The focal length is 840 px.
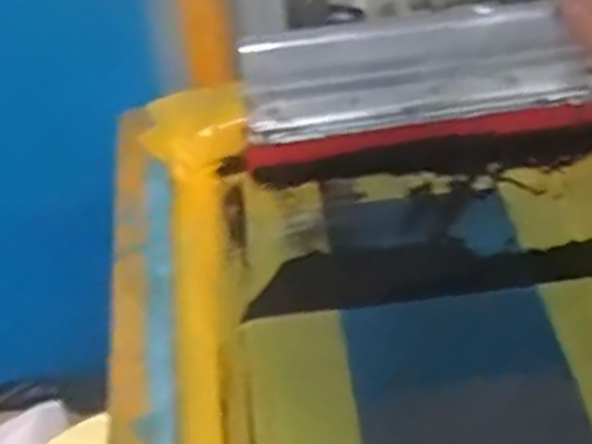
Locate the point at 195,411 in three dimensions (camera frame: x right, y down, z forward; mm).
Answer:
(-67, 129, 593)

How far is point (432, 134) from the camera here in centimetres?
72.4

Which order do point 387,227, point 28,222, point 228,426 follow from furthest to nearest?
point 28,222 > point 387,227 > point 228,426

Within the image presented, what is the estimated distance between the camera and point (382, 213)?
711mm

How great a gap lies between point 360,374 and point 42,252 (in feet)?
1.806

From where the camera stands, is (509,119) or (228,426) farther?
(509,119)

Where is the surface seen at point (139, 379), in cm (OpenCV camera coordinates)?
(-10.6, 10.7, 59.5)

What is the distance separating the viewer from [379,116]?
0.713 meters

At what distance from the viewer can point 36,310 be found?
3.467 ft

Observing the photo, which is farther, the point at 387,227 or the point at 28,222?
the point at 28,222

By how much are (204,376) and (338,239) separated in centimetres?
15.6

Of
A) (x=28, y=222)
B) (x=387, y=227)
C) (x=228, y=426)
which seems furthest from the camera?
(x=28, y=222)

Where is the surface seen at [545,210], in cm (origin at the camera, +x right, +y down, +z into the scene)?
(21.3, -0.9, 70.1)

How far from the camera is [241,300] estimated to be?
66.4 centimetres

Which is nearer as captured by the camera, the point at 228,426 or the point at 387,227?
the point at 228,426

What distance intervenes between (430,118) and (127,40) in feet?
1.574

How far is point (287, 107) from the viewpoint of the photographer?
69.9 centimetres

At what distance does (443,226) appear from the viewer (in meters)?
0.696

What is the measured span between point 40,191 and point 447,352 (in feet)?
1.928

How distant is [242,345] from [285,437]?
8.1cm

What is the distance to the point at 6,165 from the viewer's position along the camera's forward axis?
1009 mm

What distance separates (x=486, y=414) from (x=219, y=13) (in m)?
0.725

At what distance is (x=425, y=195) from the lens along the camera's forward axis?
72.0 centimetres
